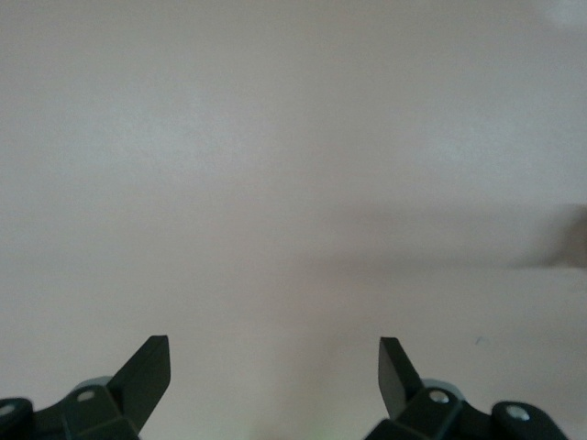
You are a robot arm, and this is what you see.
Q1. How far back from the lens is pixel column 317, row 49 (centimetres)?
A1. Its depth is about 59.4 centimetres.

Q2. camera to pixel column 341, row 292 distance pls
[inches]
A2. Roughly 25.9 inches.

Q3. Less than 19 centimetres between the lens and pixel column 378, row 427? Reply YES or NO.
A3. YES

